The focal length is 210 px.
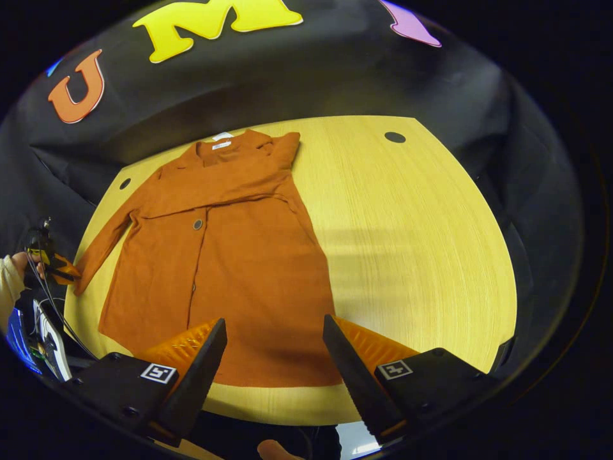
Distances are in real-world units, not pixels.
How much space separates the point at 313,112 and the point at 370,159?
26.6cm

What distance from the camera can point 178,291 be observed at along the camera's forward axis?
0.273 meters

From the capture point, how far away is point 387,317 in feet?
0.793

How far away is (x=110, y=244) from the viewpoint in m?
0.336

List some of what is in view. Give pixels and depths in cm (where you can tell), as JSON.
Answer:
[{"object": "round wooden table", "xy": [413, 243], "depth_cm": 29.7}, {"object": "orange ribbed garment", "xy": [222, 255], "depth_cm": 30.6}, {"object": "pale sleeve", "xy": [2, 291]}]

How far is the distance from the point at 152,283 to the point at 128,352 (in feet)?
0.597

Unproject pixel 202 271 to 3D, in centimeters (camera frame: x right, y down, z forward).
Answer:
(-16.6, 7.7, 29.2)

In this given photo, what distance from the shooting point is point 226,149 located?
1.562ft

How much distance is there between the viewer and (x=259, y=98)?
428 millimetres

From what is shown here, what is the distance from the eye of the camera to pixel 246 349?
0.738 ft

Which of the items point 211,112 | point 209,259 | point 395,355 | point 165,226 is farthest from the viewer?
point 211,112

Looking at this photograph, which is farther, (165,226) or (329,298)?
(165,226)

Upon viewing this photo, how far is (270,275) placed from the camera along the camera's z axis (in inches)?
11.21

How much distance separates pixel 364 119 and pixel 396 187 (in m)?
0.325

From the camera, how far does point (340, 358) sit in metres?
0.105

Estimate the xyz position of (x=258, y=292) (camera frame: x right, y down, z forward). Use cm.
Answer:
(-6.5, 10.0, 27.2)

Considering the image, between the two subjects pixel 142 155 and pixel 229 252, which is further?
pixel 142 155

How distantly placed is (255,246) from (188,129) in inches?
19.61
